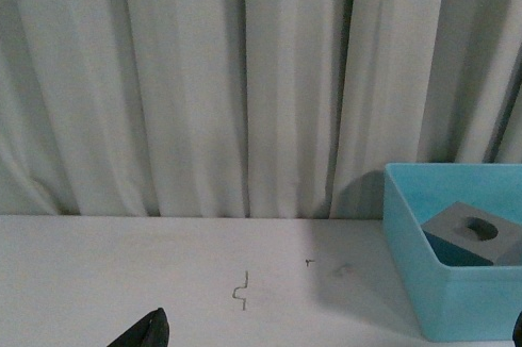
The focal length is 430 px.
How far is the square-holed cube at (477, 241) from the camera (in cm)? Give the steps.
Real span: about 11.2 cm
Edge pixels: (425, 224), (521, 256)
Apparent span = sqrt((521 - 425)^2 + (256 - 224)^2) = 101 px
Distance from the camera = focal length * real span / apparent span = 430 * 11.2 / 101 = 47.7 cm
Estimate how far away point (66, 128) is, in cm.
54.5
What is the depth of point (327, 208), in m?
0.64
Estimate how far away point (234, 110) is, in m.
0.54
